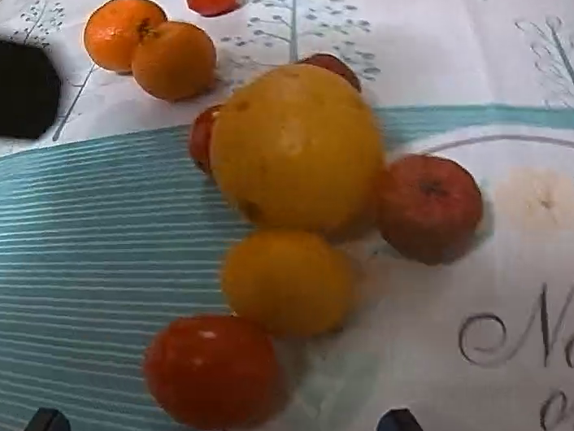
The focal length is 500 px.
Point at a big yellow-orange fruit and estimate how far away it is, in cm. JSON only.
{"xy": [295, 139], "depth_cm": 12.9}
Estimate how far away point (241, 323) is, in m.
0.132
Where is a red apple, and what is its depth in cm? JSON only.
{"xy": [431, 202], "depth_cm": 12.8}
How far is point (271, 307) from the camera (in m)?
0.133
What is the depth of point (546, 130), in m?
0.153
